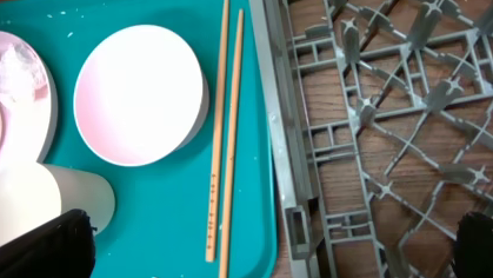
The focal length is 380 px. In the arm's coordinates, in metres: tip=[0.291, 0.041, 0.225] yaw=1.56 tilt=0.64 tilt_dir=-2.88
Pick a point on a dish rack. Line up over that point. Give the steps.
Dish rack: pixel (453, 4)
Going straight down, the gripper lands at: (328, 183)
Error right in the picture ≈ 0.102 m
Error up in the picture ≈ 0.138 m
Picture right, in the arm's axes = (cos(yaw), sin(yaw)) = (cos(1.56), sin(1.56)) = (0.011, 1.000)
Picture up, in the arm's axes = (-sin(yaw), cos(yaw)) = (-1.000, 0.011)
Move = error right * picture right + error up * picture up = 0.102 * (0.011, 1.000) + 0.138 * (-1.000, 0.011) = (-0.137, 0.104) m
Goal = tip + move = (0.291, 0.041) + (-0.137, 0.104) = (0.154, 0.145) m
Length of the move = sqrt((-0.137)^2 + 0.104^2) = 0.172 m
Lined up already (within 0.02 m)? 0.172 >= 0.02, so no
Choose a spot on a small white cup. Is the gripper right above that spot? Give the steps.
Small white cup: pixel (34, 191)
Going straight down, the gripper lands at: (328, 183)
Error right in the picture ≈ -0.214 m
Error up in the picture ≈ -0.005 m
Picture right, in the arm's axes = (cos(yaw), sin(yaw)) = (cos(1.56), sin(1.56)) = (0.011, 1.000)
Picture up, in the arm's axes = (-sin(yaw), cos(yaw)) = (-1.000, 0.011)
Move = error right * picture right + error up * picture up = -0.214 * (0.011, 1.000) + (-0.005) * (-1.000, 0.011) = (0.003, -0.214) m
Goal = tip + move = (0.291, 0.041) + (0.003, -0.214) = (0.294, -0.173) m
Length of the move = sqrt(0.003^2 + (-0.214)^2) = 0.214 m
Lined up (within 0.02 m)? 0.214 >= 0.02, so no
